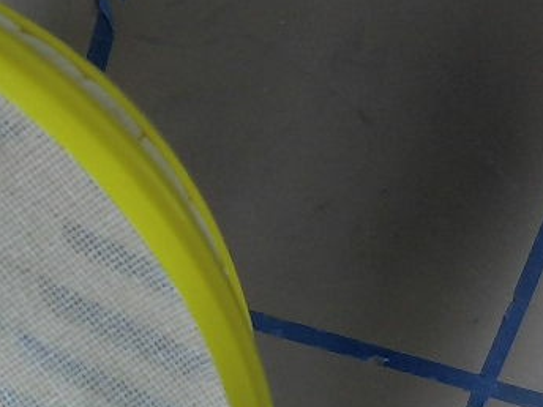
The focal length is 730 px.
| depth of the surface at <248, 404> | 13 centimeters. |
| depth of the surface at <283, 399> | 38 centimeters. |
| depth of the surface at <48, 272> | 15 centimeters. |
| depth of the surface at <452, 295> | 38 centimeters. |
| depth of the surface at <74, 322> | 16 centimeters. |
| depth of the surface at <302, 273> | 37 centimeters. |
